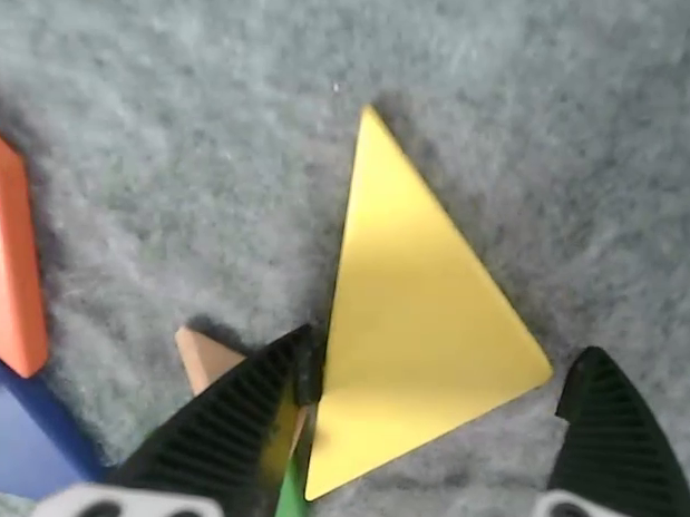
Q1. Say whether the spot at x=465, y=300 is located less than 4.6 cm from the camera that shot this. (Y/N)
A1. N

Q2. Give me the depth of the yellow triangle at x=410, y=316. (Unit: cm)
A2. 10.5 cm

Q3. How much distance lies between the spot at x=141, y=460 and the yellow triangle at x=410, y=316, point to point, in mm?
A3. 56 mm

